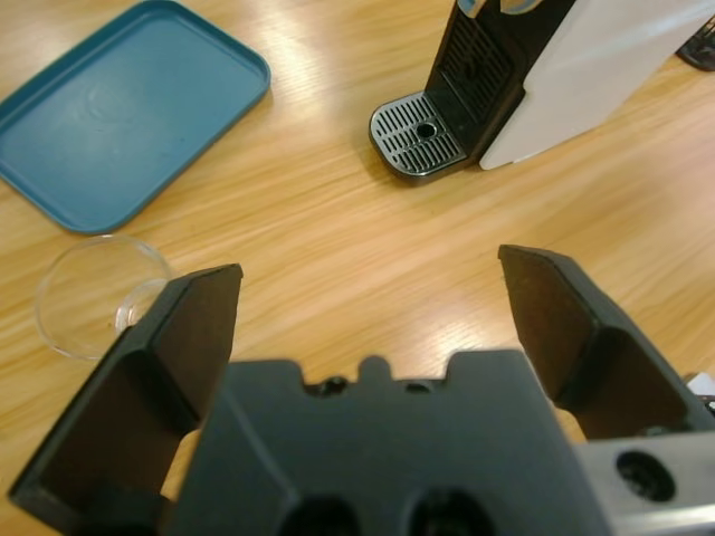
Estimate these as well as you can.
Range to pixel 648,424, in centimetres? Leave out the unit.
6.3

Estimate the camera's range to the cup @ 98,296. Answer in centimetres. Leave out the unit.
26.1

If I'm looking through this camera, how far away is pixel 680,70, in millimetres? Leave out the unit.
439

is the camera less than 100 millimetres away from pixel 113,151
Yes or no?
No.

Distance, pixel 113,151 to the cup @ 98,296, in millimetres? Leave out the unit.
132

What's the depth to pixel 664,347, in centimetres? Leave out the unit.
31.9

